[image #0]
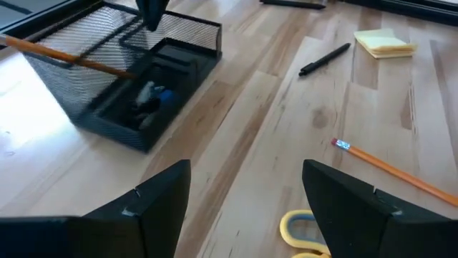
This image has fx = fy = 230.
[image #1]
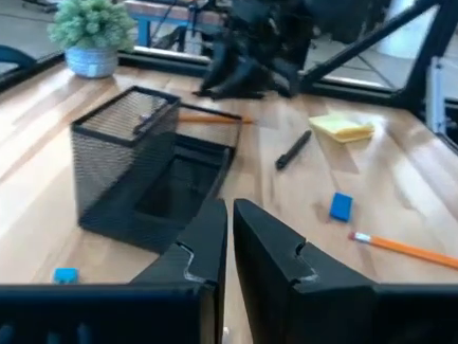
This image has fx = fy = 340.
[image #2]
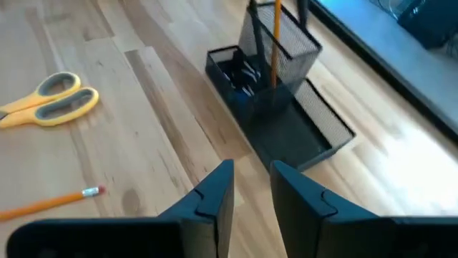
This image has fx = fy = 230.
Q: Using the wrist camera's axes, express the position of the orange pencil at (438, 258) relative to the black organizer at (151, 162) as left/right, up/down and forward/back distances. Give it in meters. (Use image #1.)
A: Right 0.273 m, then down 0.093 m, then forward 0.020 m
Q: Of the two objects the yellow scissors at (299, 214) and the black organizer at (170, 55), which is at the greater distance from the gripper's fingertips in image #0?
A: The black organizer
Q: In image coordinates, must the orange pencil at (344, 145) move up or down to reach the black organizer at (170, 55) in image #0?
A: Up
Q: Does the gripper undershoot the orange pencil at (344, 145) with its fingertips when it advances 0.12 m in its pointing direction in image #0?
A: Yes
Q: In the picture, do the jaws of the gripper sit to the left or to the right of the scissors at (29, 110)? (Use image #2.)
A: Right
